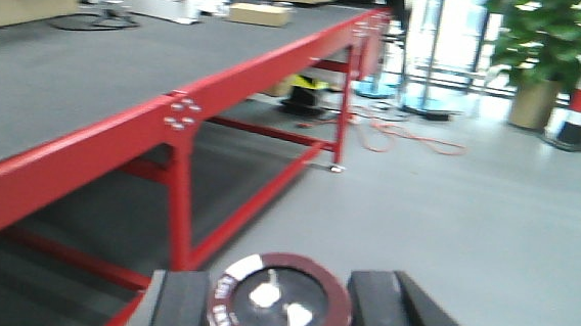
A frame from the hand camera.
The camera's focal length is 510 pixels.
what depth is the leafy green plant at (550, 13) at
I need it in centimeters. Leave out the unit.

275.2

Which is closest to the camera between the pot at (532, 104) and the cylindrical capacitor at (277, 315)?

cylindrical capacitor

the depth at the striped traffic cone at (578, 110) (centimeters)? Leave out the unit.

276.0

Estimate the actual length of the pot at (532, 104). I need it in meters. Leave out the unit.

0.292

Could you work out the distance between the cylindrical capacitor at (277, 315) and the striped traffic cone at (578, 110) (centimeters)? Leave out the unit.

312.4

